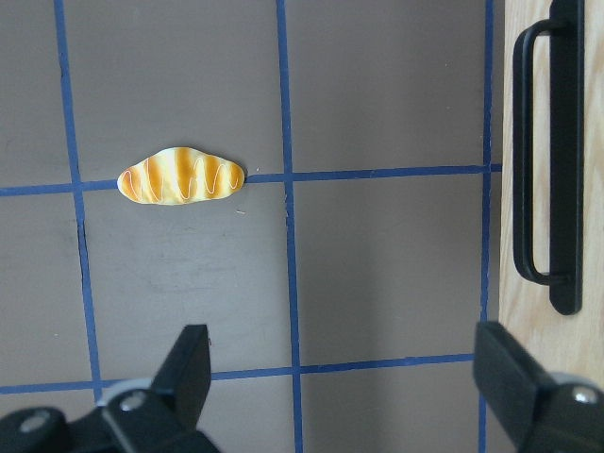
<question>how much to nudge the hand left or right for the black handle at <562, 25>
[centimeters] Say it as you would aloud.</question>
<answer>right: fifteen centimetres</answer>
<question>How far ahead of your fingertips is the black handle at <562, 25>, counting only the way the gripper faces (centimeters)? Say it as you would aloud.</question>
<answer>sixteen centimetres</answer>
